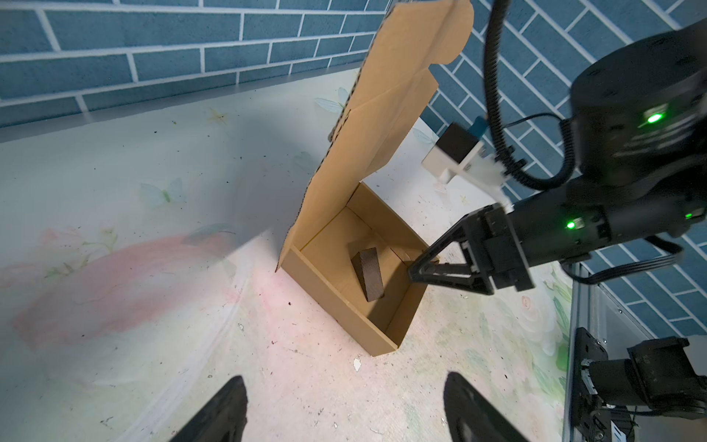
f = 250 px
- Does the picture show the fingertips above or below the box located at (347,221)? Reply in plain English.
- The fingertips appear below the box located at (347,221) in the picture.
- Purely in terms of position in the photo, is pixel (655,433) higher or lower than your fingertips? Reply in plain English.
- In the photo, pixel (655,433) appears lower than the fingertips.
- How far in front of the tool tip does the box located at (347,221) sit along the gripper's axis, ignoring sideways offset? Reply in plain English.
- Projected onto the approach axis, the distance from the fingertips to the box located at (347,221) comes to 27.8 cm.
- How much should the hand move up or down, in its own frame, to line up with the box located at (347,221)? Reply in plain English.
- The up/down offset of the box located at (347,221) from the tool axis, in the gripper's own frame, is 6.1 cm down.
